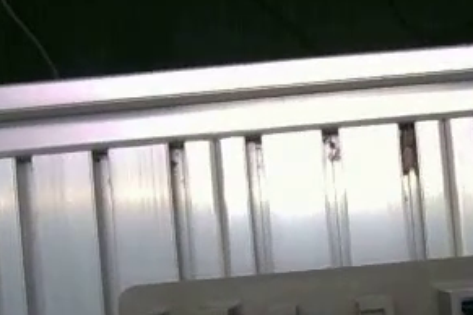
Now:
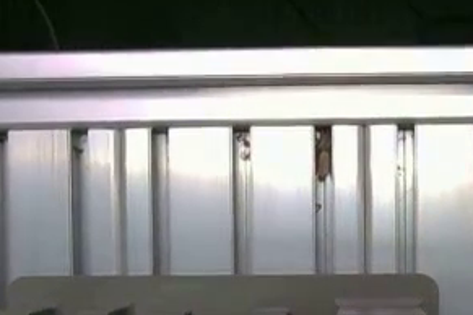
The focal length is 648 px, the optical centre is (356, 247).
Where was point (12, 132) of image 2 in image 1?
[112, 150]
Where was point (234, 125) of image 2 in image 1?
[323, 129]
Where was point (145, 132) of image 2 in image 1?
[239, 141]
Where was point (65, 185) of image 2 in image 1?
[166, 197]
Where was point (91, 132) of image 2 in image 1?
[188, 144]
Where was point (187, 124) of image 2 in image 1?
[279, 130]
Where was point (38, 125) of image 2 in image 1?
[137, 142]
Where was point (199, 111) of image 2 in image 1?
[289, 117]
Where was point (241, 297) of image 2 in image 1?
[345, 288]
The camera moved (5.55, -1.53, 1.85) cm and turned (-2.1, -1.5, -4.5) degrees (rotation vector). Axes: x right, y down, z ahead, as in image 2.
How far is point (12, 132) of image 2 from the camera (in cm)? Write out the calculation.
Match in image 1: (112, 150)
Lens distortion: small
Without the rotation = (112, 150) rotated by (2.1, 1.5, 4.5) degrees = (139, 108)
Parallax in x = 139 - 12 = 127 px
Pixels from centre = 139 - 356 = -217 px
Depth = (focal length * move right - pixels from centre * move ahead) / parallax = (648 * 5.55 - (-217) * 1.85) / 127 = (3596.4 - (-401.45)) / 127 = 3997.85 / 127 = 31.5 cm
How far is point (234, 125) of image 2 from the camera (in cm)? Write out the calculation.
Match in image 1: (323, 129)
Lens distortion: small
Without the rotation = (323, 129) rotated by (2.1, 1.5, 4.5) degrees = (350, 103)
Parallax in x = 350 - 234 = 116 px
Pixels from centre = 350 - 356 = -6 px
Depth = (focal length * move right - pixels from centre * move ahead) / parallax = (648 * 5.55 - (-6) * 1.85) / 116 = (3596.4 - (-11.1)) / 116 = 3607.5 / 116 = 31.1 cm
